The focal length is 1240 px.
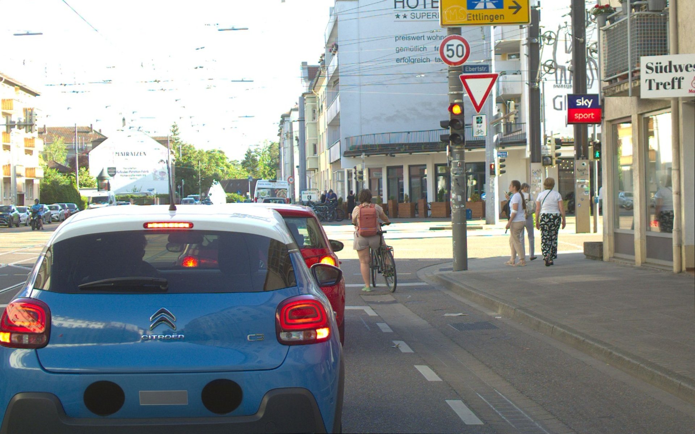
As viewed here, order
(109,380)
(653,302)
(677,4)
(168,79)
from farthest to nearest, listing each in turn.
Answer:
(168,79)
(677,4)
(653,302)
(109,380)

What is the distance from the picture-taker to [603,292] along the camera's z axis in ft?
54.9

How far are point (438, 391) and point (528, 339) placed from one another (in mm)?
3399

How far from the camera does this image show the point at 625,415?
28.0 ft

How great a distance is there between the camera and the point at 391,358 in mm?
11905

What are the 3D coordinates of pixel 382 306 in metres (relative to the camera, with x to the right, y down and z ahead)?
(0.53, 1.35, 17.87)

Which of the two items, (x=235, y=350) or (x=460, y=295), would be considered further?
(x=460, y=295)

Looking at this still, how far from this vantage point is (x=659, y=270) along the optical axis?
20204 millimetres

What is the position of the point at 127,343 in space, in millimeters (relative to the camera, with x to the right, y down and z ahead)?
(-979, 587, 5591)

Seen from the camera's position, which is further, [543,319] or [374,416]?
[543,319]

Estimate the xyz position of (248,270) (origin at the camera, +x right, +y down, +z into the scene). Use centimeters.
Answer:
(-45, 26, 571)

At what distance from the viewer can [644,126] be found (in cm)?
2120

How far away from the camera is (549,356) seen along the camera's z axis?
11.7m

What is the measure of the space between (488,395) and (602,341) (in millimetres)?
2446

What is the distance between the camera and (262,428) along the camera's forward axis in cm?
557

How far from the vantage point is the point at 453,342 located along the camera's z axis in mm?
13398

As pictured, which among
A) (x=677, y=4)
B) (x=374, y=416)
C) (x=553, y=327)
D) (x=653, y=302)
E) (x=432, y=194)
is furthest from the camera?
(x=432, y=194)

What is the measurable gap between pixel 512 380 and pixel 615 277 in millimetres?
9181

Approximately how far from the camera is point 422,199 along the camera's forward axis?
7222 centimetres

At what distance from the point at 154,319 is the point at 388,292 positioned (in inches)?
581

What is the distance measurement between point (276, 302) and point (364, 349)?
269 inches

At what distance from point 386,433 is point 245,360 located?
2.75m

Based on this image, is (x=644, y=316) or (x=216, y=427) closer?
(x=216, y=427)
